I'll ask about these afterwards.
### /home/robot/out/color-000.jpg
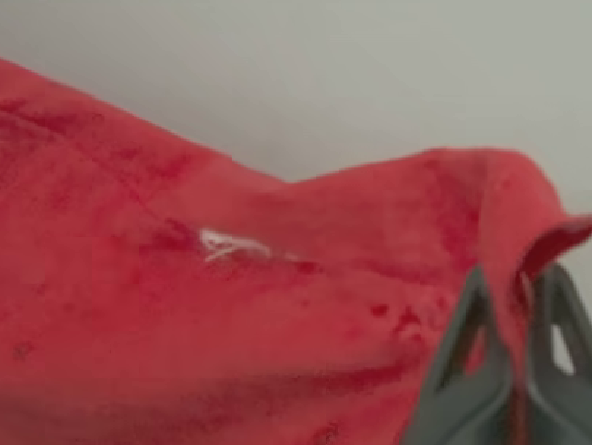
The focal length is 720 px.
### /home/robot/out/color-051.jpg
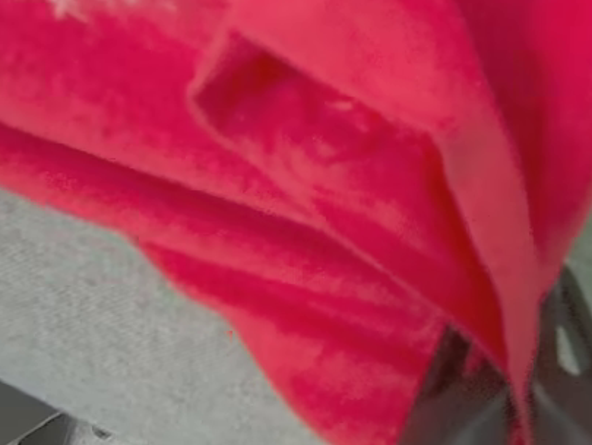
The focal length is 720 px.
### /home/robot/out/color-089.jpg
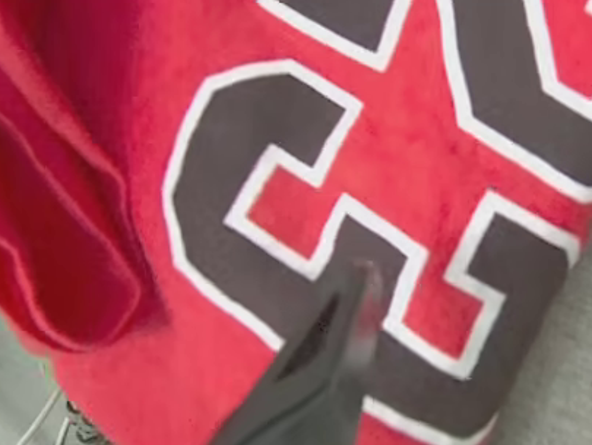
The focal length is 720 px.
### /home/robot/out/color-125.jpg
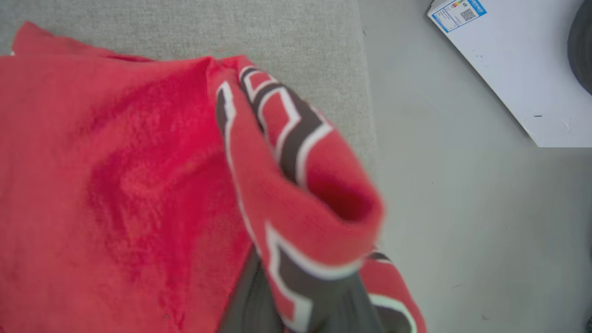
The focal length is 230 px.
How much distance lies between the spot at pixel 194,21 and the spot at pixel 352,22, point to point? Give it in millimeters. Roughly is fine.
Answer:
115 mm.
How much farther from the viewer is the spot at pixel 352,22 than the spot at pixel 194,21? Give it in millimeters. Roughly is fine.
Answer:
43 mm.
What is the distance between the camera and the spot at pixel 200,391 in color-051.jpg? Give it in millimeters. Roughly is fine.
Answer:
158 mm.
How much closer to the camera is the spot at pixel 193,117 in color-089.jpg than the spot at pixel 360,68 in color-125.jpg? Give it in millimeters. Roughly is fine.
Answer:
27 mm.
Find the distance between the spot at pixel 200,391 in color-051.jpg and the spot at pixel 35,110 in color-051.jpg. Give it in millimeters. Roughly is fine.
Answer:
63 mm.
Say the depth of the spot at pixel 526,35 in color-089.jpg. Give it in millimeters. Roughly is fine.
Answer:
107 mm.
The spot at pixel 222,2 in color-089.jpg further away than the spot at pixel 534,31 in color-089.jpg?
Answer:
Yes.
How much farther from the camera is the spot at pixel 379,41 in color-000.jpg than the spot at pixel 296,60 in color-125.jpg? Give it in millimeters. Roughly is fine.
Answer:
104 mm.
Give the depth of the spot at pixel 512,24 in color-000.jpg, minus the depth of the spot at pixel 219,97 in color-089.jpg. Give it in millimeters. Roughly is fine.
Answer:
89 mm.
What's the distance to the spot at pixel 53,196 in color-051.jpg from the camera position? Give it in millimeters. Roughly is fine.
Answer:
139 mm.
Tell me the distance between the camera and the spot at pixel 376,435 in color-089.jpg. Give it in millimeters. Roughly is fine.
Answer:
126 mm.
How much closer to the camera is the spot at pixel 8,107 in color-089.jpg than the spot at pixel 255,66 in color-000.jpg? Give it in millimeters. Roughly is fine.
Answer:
124 mm.
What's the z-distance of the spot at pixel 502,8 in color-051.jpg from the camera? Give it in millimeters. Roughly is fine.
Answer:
95 mm.
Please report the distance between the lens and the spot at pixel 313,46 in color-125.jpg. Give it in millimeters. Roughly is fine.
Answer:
160 mm.
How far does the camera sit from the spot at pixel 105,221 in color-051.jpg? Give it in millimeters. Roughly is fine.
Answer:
136 mm.
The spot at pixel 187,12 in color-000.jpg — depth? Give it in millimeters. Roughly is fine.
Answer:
294 mm.
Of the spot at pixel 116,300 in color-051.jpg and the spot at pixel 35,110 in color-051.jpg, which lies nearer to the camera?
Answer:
The spot at pixel 35,110 in color-051.jpg.
